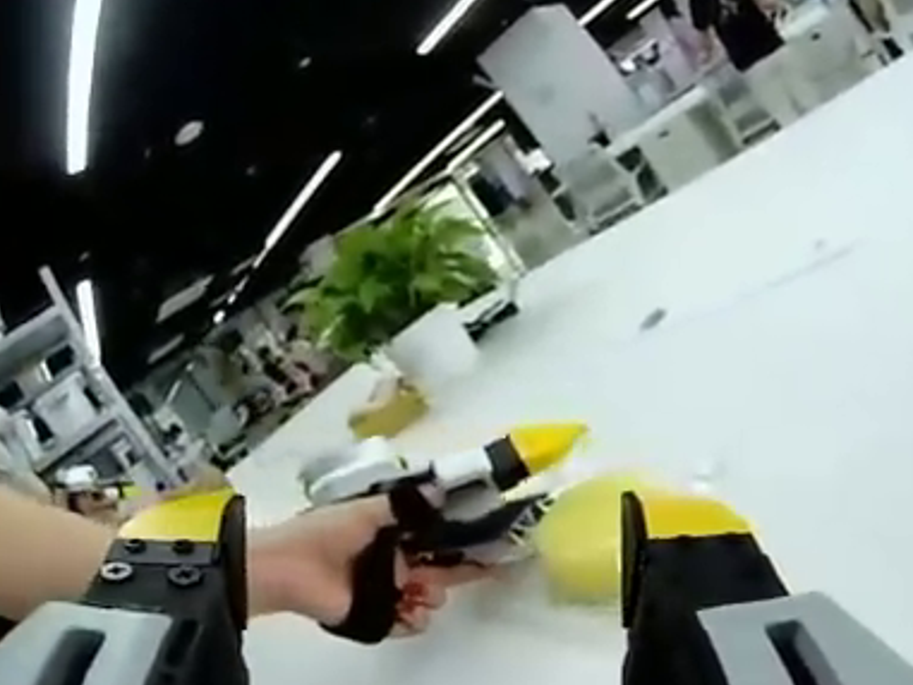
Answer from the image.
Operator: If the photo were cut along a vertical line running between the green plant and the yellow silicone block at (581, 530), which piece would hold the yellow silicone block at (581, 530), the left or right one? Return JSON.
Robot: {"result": "right"}
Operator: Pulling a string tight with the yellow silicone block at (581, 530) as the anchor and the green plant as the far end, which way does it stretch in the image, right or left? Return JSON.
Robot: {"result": "left"}
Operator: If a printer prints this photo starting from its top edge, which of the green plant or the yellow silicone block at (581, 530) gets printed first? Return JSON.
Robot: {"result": "the green plant"}
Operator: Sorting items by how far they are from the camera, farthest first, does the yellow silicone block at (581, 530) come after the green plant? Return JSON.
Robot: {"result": "yes"}
